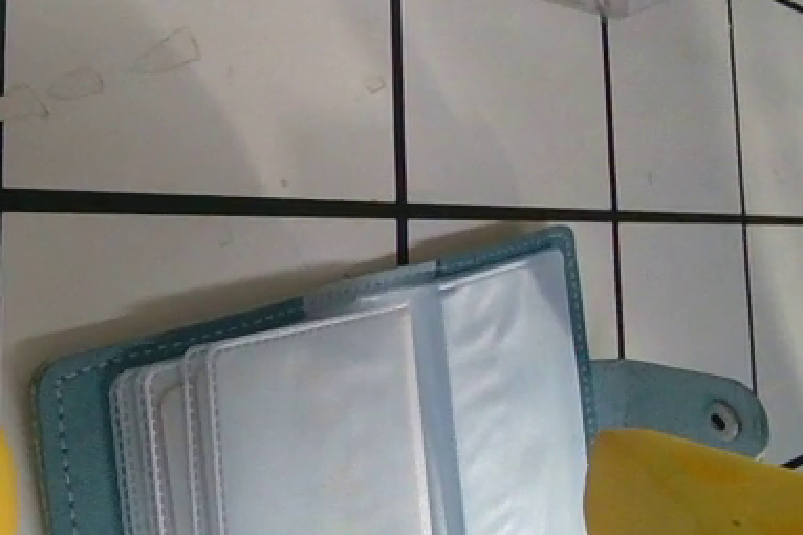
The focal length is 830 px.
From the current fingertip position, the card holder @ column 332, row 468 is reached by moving one centimetre to the right, five centimetres down and five centimetres forward.
